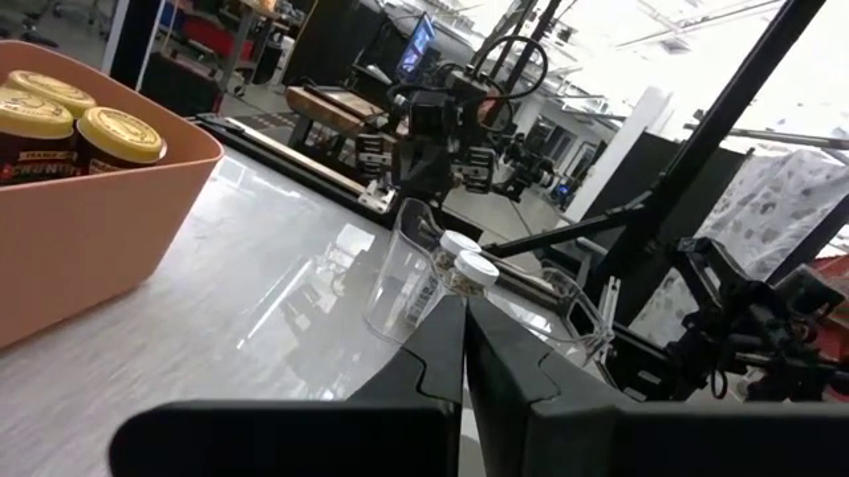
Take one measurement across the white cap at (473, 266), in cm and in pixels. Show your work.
Actual size ≈ 4.1 cm
Edges: (458, 257), (495, 280)
Apparent size = sqrt((495 - 458)^2 + (280 - 257)^2) = 44 px
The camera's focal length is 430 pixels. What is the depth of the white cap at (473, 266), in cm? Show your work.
Distance from the camera = focal length * actual size / apparent size = 430 * 4.1 / 44 = 40.1 cm
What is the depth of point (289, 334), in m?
0.355
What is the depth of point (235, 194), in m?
0.548
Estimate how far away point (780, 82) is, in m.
3.334
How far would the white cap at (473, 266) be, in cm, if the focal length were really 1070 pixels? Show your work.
Distance from the camera = focal length * actual size / apparent size = 1070 * 4.1 / 44 = 99.7 cm
